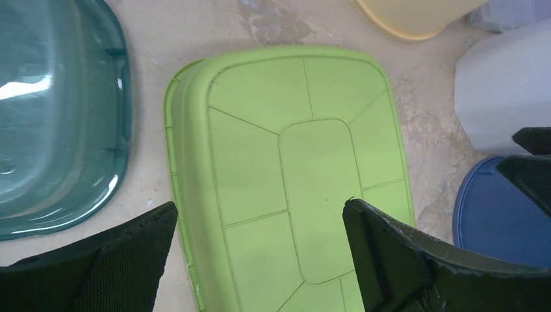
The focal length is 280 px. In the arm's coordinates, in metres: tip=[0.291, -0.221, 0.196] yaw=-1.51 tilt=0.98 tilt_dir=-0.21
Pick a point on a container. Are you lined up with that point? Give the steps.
Container: at (284, 136)
Going straight down, the gripper lands at: (225, 197)
Gap right in the image ≈ 0.055 m
Gap up in the image ≈ 0.058 m
Image right, in the arm's axes = (cos(yaw), sin(yaw)) = (cos(-1.51), sin(-1.51)) = (0.061, -0.998)
Image up, in the arm's axes = (-sin(yaw), cos(yaw)) = (0.998, 0.061)
Move = gap right * image right + gap up * image up = 0.055 * (0.061, -0.998) + 0.058 * (0.998, 0.061) = (0.061, -0.051) m
Target = tip + move = (0.291, -0.221) + (0.061, -0.051) = (0.352, -0.272) m
Length of the move = sqrt(0.061^2 + (-0.051)^2) = 0.080 m
Lined up (within 0.02 m)? 0.080 >= 0.02, so no
